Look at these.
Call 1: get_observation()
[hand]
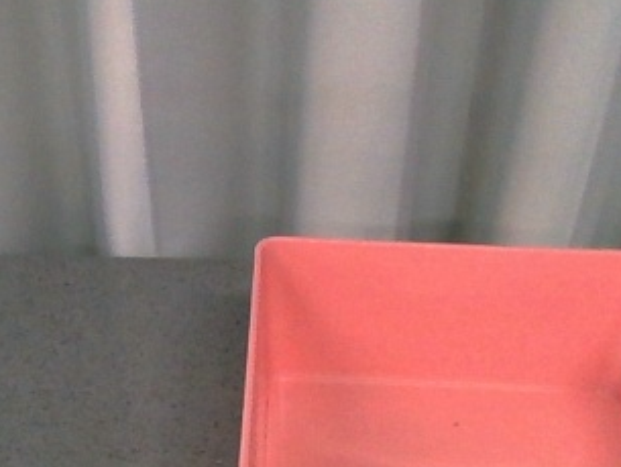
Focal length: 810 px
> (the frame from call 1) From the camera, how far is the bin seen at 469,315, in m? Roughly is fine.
Looks like 0.51 m.
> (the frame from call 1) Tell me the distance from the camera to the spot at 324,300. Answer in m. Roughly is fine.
The spot at 324,300 sits about 0.50 m away.
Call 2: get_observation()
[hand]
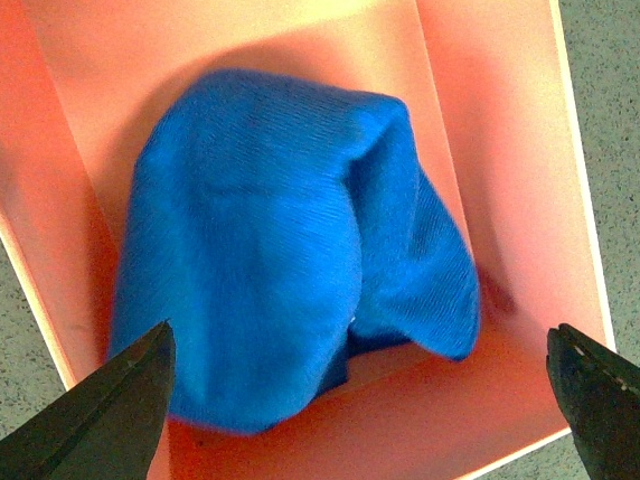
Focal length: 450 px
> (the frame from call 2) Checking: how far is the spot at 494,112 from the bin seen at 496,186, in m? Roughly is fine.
The distance is about 0.04 m.
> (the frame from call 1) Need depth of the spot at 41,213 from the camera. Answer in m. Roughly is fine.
Roughly 0.66 m.
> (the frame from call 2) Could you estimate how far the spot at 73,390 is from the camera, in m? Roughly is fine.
I'd estimate 0.08 m.
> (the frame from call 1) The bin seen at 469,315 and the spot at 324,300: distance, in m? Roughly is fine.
The distance is about 0.09 m.
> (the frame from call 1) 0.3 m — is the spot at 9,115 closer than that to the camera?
no
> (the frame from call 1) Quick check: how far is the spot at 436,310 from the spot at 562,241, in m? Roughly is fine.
Just about 0.19 m.
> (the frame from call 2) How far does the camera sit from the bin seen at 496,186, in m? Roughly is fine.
About 0.25 m.
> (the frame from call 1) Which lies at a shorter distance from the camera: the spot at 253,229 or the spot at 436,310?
The spot at 436,310, by the look of it.
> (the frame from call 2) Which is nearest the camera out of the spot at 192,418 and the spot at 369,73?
The spot at 192,418 is nearer the lens.
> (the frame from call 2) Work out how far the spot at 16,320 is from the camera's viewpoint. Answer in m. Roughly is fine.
Depth: 0.25 m.
